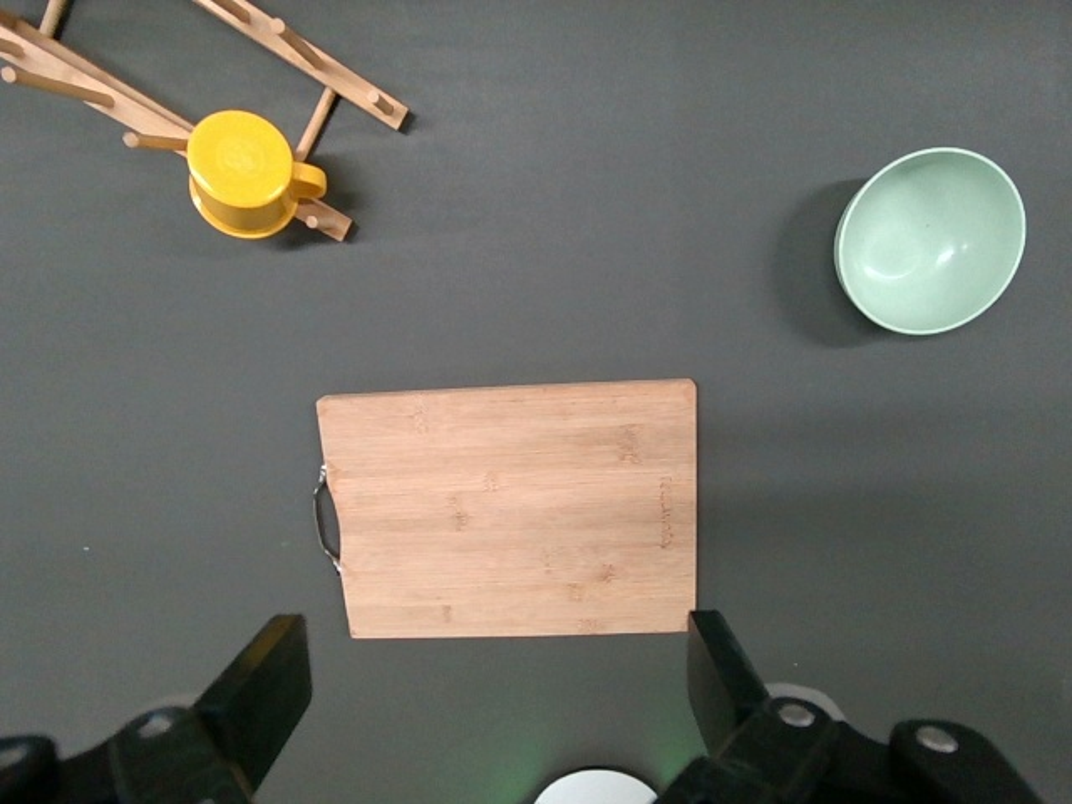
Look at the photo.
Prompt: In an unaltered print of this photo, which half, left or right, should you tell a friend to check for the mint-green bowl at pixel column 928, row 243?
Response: right

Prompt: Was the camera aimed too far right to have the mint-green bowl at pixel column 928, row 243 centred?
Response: no

